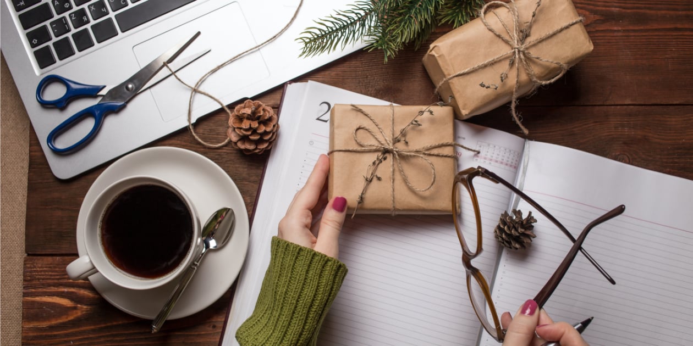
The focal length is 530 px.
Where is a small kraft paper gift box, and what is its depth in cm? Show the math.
Position in the image: (393, 158)
Edges: (330, 150), (455, 167)
Apparent size = sqrt((455 - 330)^2 + (167 - 150)^2) = 126 px
True size ≈ 10.4 cm
Distance from the camera = focal length * true size / apparent size = 530 * 10.4 / 126 = 43.7 cm
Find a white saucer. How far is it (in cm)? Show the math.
Position in the image: (204, 202)
Edges: (176, 148), (178, 317)
Apparent size = sqrt((178 - 176)^2 + (317 - 148)^2) = 169 px
True size ≈ 14.2 cm
Distance from the camera = focal length * true size / apparent size = 530 * 14.2 / 169 = 44.5 cm
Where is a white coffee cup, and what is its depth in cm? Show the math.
Position in the image: (141, 235)
Edges: (67, 271), (192, 205)
Apparent size = sqrt((192 - 67)^2 + (271 - 205)^2) = 141 px
True size ≈ 11.2 cm
Distance from the camera = focal length * true size / apparent size = 530 * 11.2 / 141 = 42.1 cm
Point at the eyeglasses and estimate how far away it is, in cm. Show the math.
Position in the image: (476, 248)
Edges: (452, 215), (615, 283)
Apparent size = sqrt((615 - 452)^2 + (283 - 215)^2) = 177 px
True size ≈ 13.8 cm
Distance from the camera = focal length * true size / apparent size = 530 * 13.8 / 177 = 41.3 cm
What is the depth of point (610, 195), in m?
0.460
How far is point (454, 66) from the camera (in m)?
0.429
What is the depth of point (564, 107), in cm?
47.9
